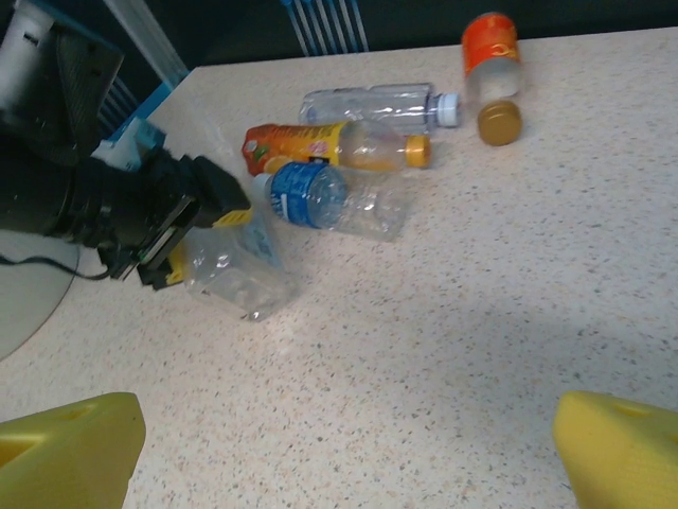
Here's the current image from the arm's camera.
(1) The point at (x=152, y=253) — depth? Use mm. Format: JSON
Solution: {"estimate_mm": 304}
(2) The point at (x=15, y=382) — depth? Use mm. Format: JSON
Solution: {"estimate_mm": 438}
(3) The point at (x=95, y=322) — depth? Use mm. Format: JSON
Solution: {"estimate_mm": 452}
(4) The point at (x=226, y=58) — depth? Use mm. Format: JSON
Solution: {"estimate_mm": 763}
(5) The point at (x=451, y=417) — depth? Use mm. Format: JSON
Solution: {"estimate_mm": 279}
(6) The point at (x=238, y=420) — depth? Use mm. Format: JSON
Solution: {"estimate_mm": 328}
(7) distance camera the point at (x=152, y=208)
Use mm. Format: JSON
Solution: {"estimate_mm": 292}
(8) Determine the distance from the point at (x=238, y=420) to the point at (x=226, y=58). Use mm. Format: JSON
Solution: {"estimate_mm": 674}
